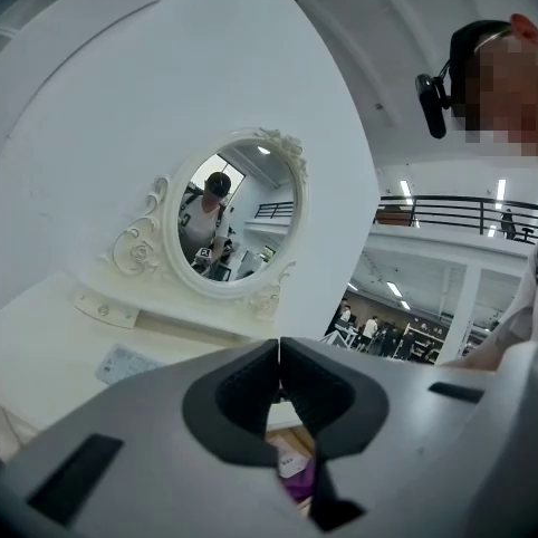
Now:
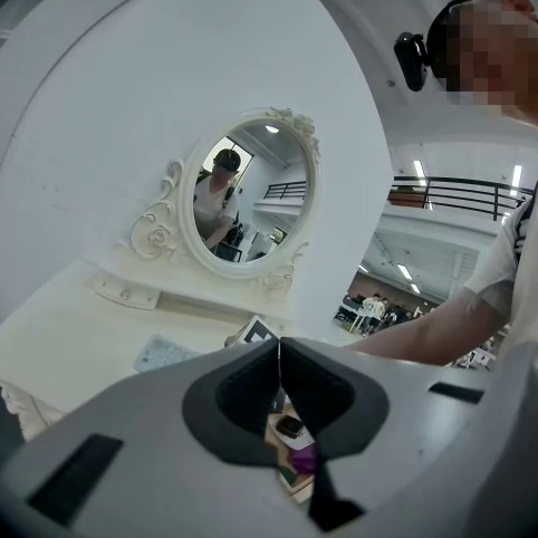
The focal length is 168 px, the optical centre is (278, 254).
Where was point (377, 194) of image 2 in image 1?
[364, 212]
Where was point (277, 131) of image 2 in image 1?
[269, 152]
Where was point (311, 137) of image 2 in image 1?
[299, 158]
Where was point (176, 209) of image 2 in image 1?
[161, 225]
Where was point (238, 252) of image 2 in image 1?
[227, 271]
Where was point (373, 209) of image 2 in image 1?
[360, 227]
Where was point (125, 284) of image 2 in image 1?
[104, 299]
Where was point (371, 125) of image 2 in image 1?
[357, 146]
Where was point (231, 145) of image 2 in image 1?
[223, 166]
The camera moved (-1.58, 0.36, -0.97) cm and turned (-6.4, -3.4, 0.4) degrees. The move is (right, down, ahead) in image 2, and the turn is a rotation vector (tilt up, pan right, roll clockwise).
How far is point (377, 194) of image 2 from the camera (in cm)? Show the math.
In image 1: (364, 212)
Lens distortion: too large to triangulate
Estimated depth ≈ 105.4 cm
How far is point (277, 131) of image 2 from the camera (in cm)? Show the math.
In image 1: (269, 152)
Lens distortion: too large to triangulate
Estimated depth ≈ 57.5 cm
